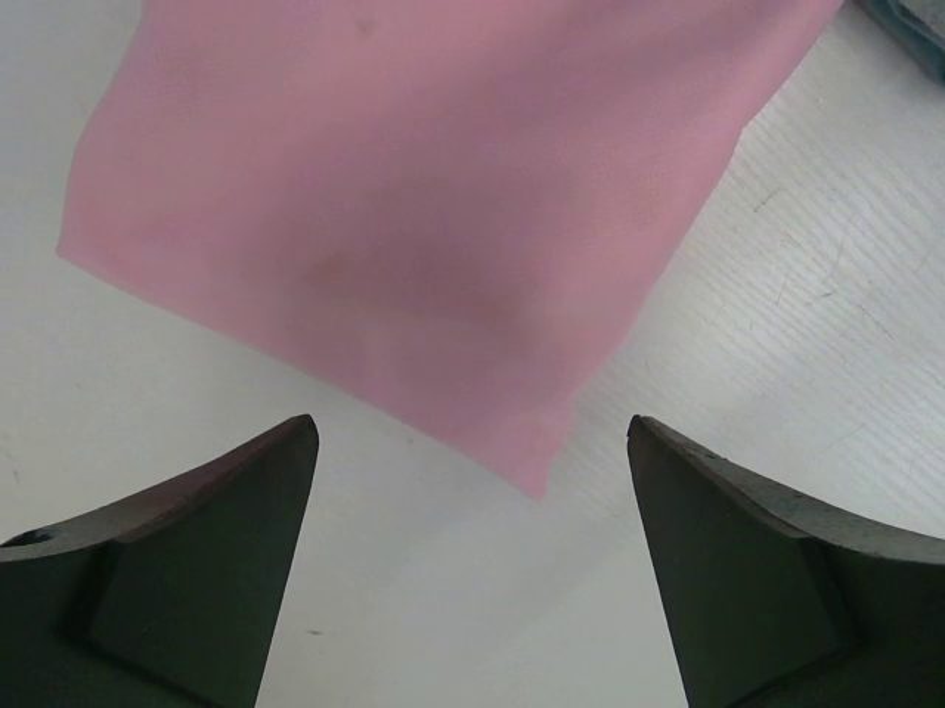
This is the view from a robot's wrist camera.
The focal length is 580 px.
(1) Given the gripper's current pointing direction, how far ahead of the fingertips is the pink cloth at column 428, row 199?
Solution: 9.0 cm
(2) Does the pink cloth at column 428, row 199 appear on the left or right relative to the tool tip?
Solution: left
